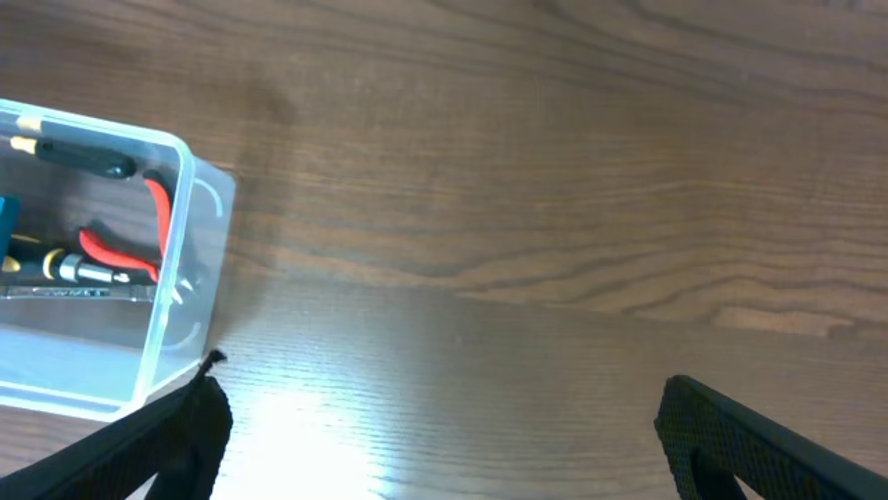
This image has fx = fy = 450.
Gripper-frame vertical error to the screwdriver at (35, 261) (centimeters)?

Move the gripper 8.3 cm down.

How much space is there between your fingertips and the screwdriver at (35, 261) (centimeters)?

It measures 40.5 cm.

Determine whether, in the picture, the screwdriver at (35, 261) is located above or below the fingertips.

The screwdriver at (35, 261) appears above the fingertips in the picture.

